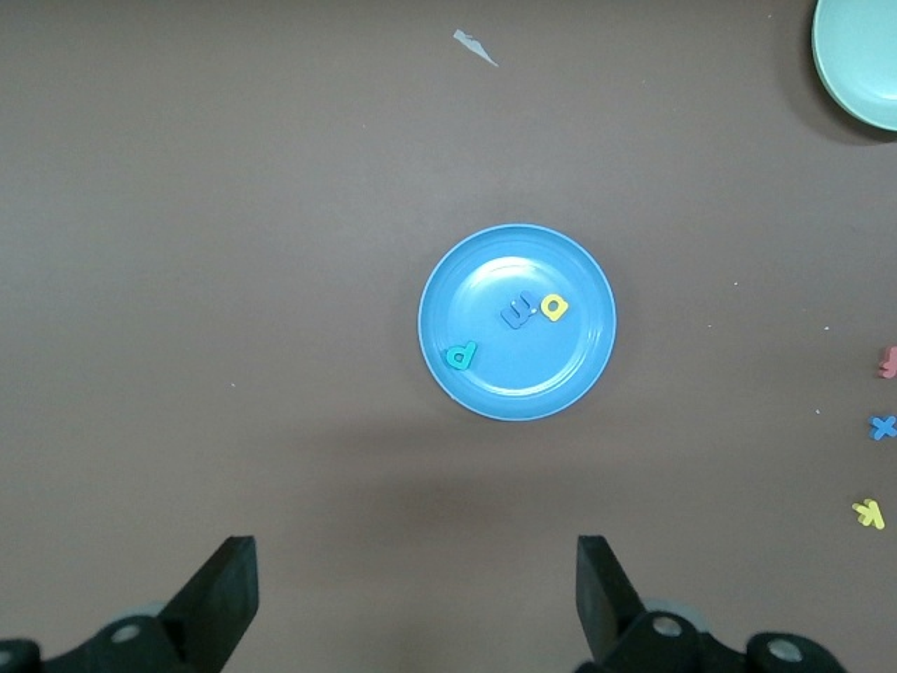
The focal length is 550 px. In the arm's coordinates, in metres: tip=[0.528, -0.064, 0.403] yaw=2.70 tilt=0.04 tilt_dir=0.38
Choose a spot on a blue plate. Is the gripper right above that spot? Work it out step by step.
Blue plate: at (561, 365)
Where the gripper would land: (454, 357)
Offset right in the picture ≈ 0.110 m
Offset up in the picture ≈ -0.011 m
Picture right, in the arm's axes = (cos(yaw), sin(yaw)) = (cos(2.70), sin(2.70)) = (-0.904, 0.427)
Picture up, in the arm's axes = (-sin(yaw), cos(yaw)) = (-0.427, -0.904)
Move = offset right * picture right + offset up * picture up = 0.110 * (-0.904, 0.427) + (-0.011) * (-0.427, -0.904) = (-0.095, 0.057) m
Goal = tip + move = (0.528, -0.064) + (-0.095, 0.057) = (0.433, -0.007) m
Length of the move = sqrt((-0.095)^2 + 0.057^2) = 0.111 m
Lined up (within 0.02 m)? 0.111 >= 0.02, so no
